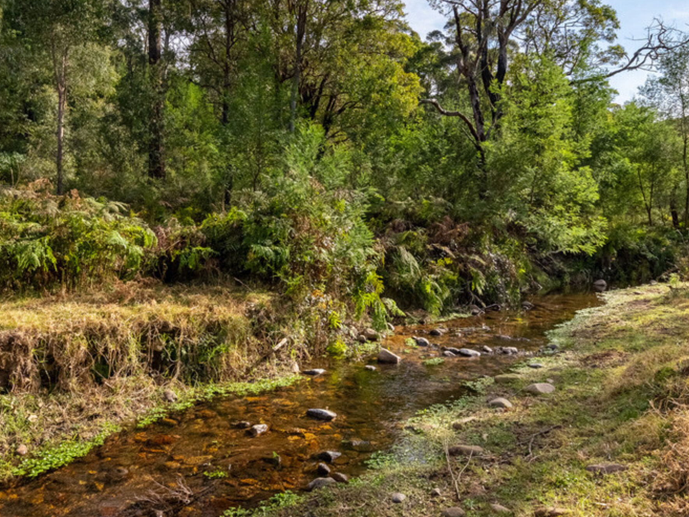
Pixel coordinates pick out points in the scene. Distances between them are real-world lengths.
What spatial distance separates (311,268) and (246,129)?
4.85 metres

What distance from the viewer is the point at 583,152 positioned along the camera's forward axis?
54.3 ft

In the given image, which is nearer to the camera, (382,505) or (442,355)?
(382,505)

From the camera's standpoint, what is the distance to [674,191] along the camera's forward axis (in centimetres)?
2484

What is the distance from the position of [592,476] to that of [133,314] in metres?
5.25

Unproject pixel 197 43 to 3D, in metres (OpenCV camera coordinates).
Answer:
(-5.92, -8.67, 18.38)

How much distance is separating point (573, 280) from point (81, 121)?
724 inches

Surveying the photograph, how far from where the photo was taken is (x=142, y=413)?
19.1 ft

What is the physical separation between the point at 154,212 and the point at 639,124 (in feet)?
75.4

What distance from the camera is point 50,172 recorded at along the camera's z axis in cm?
1540

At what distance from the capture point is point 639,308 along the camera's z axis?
12.1 metres

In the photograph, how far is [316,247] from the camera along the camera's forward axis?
8.49m

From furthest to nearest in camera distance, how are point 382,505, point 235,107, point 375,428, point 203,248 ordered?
point 235,107
point 203,248
point 375,428
point 382,505

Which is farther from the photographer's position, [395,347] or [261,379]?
[395,347]

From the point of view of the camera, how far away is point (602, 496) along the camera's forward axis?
379 cm

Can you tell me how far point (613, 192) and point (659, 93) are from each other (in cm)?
639

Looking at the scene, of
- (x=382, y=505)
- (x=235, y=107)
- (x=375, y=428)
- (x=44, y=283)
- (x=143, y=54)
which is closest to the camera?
(x=382, y=505)

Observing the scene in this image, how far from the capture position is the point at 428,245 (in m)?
12.6

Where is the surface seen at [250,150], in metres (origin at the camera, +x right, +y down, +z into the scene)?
(-2.37, -2.75, 11.78)

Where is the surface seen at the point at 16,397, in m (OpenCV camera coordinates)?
(-3.47, 1.41, 5.27)

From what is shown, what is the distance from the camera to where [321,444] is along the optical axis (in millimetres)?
5374

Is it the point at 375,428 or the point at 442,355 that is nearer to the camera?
the point at 375,428

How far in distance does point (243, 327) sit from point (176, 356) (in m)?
1.01
